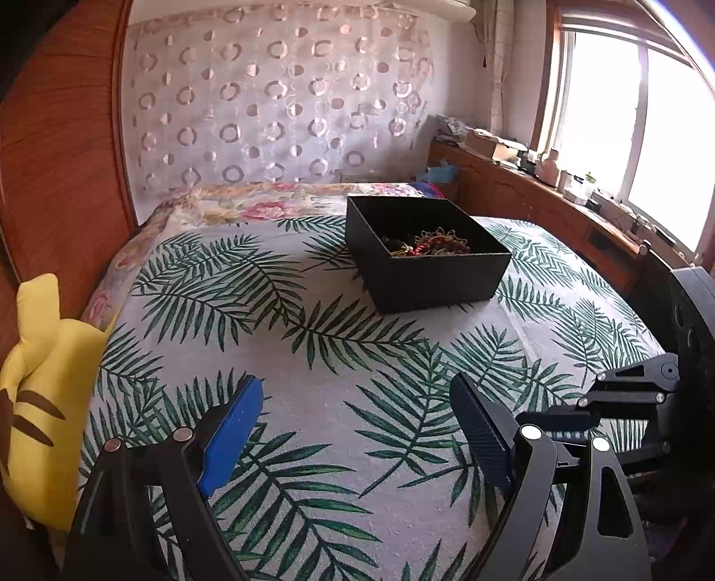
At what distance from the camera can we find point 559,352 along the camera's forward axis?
210mm

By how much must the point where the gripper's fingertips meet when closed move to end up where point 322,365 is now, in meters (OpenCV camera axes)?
(-0.023, 0.008, 0.055)

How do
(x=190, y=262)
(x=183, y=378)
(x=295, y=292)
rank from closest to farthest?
(x=183, y=378), (x=295, y=292), (x=190, y=262)

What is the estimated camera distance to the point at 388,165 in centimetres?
200.6

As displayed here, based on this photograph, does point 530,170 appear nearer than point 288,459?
No

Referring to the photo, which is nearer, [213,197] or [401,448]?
[401,448]

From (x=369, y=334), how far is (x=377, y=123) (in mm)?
2093

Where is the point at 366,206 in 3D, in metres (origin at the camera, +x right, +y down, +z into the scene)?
(0.010, -0.106, 0.285)

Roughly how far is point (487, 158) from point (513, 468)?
193.7cm

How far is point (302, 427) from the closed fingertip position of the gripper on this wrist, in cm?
5.3

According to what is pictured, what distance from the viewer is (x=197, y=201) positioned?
103.6 cm

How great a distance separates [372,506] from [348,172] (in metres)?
2.199

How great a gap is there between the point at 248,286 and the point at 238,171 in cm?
192.5

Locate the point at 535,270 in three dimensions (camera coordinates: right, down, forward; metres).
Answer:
(0.246, -0.047, 0.321)

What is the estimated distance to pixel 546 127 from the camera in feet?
4.303

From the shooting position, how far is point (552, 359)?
8.00 inches

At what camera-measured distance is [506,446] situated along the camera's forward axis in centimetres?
6.6

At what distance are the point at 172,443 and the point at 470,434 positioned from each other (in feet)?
0.334

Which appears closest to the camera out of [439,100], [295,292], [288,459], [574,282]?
[288,459]

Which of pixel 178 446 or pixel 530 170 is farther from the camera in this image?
pixel 530 170

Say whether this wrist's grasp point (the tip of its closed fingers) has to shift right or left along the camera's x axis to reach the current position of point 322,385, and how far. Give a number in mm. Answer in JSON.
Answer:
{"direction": "left", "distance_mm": 22}

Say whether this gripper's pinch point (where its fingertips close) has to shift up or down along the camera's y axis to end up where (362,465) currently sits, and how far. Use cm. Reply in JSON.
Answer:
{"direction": "down", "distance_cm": 5.5}

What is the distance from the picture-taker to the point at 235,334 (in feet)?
0.646

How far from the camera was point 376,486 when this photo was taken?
126 mm

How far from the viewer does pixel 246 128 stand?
153.4 cm

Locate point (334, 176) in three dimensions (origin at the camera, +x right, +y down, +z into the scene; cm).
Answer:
(-17.3, -100.0, 199.0)

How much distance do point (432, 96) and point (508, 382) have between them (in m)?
2.352
